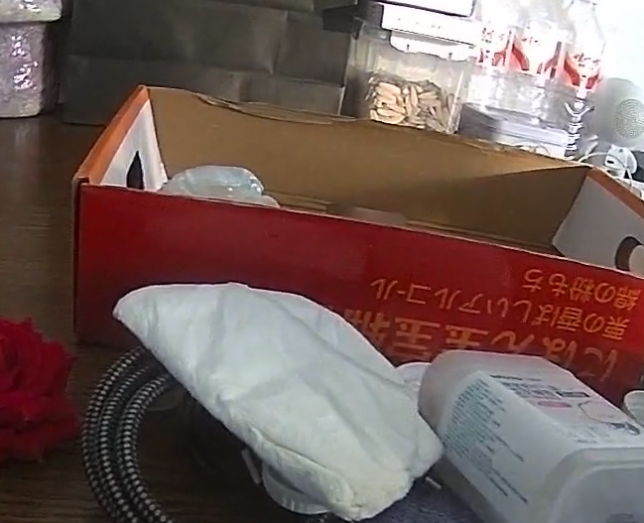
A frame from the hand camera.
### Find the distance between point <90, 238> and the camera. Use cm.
27.2cm

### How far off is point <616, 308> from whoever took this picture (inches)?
12.3in

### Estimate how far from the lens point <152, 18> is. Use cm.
63.6cm

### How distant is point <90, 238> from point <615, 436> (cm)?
19.9cm

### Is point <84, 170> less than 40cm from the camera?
yes

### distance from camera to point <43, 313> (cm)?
31.9cm

